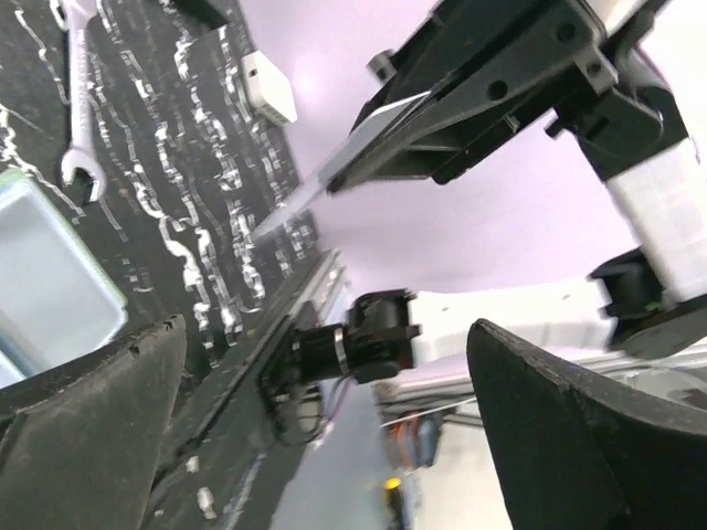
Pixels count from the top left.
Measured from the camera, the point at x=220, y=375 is 41.5cm away.
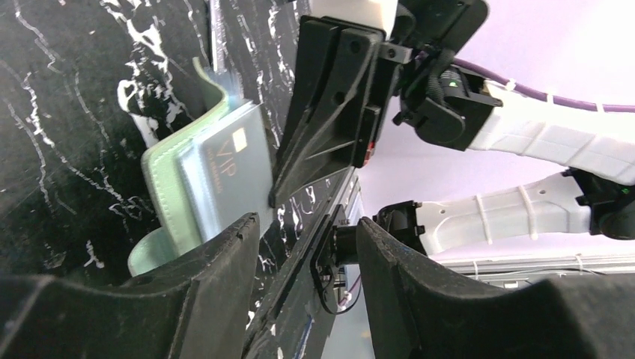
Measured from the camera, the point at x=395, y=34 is 22.8cm away.
